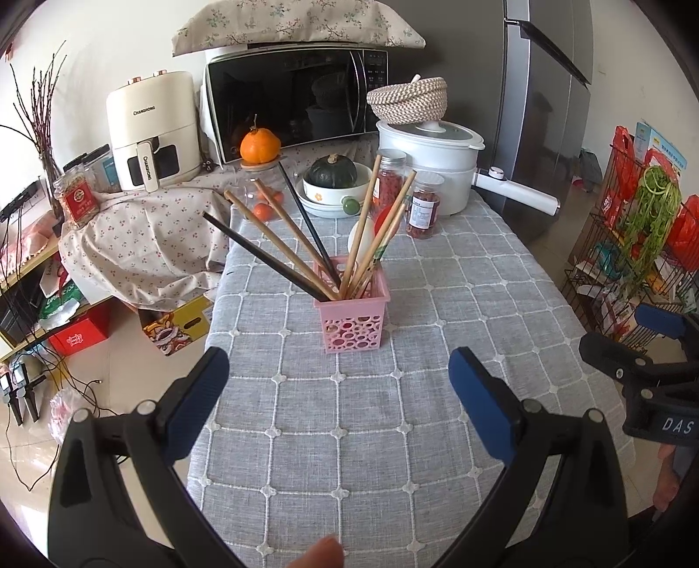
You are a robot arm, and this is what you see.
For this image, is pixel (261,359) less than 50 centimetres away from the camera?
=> Yes
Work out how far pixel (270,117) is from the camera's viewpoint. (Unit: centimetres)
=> Roughly 51.0 centimetres from the viewpoint.
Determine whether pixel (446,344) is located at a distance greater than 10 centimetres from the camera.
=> Yes
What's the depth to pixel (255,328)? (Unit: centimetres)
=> Depth: 35.6 centimetres.
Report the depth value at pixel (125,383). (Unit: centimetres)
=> It's about 56.3 centimetres away.
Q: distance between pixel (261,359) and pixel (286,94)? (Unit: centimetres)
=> Roughly 53.5 centimetres.
